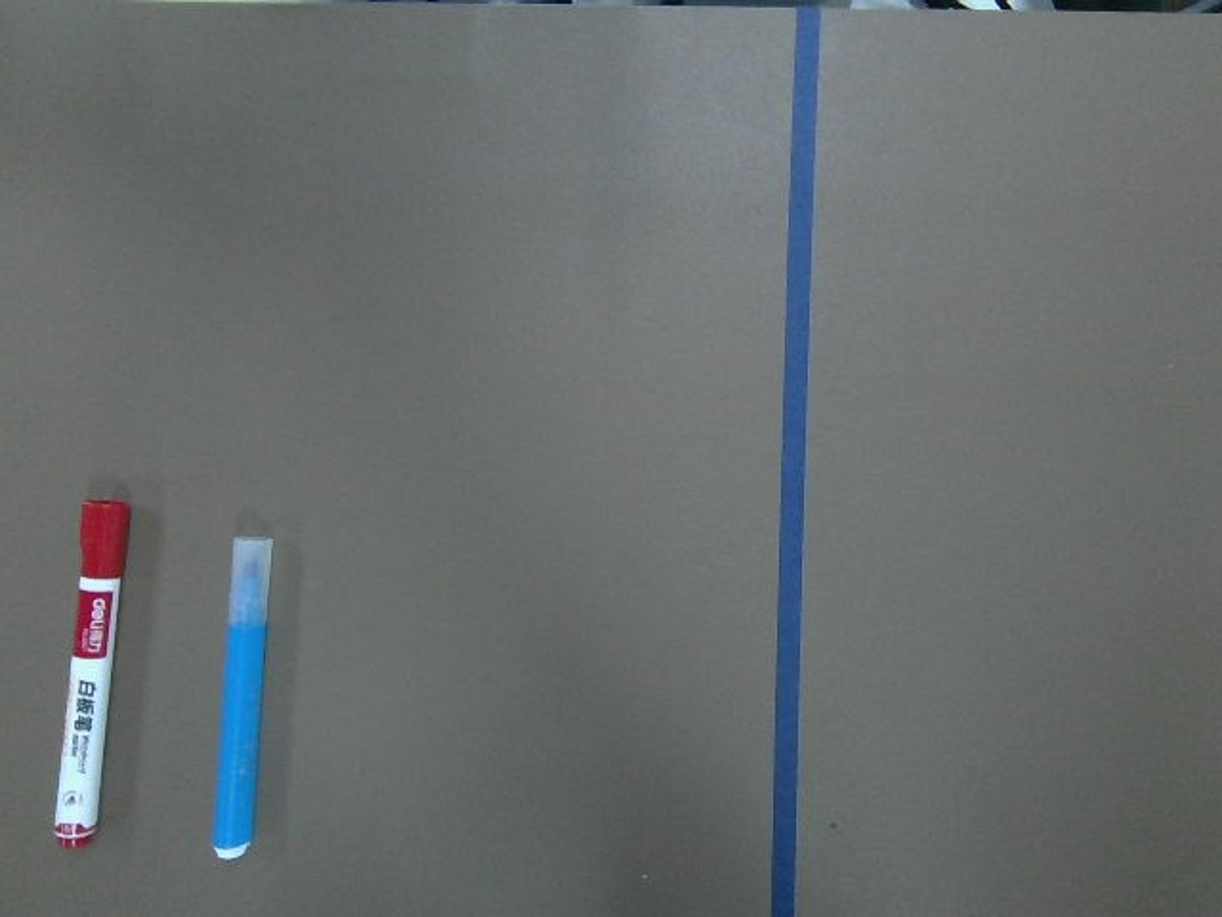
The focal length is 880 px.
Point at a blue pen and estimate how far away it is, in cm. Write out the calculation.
Position in the image: (252, 553)
Opposite edges: (231, 859), (252, 539)
Size in pixels = √((252 - 231)² + (859 - 539)²) = 321 px
Real size ≈ 13.3 cm
Distance from the camera = focal length · real size / size in pixels = 880 · 13.3 / 321 = 36.5 cm
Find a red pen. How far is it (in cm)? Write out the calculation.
Position in the image: (104, 516)
Opposite edges: (77, 846), (106, 501)
Size in pixels = √((106 - 77)² + (846 - 501)²) = 346 px
Real size ≈ 14.3 cm
Distance from the camera = focal length · real size / size in pixels = 880 · 14.3 / 346 = 36.4 cm
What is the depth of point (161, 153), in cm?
36.7
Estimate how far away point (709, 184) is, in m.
0.369
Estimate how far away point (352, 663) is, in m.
0.373
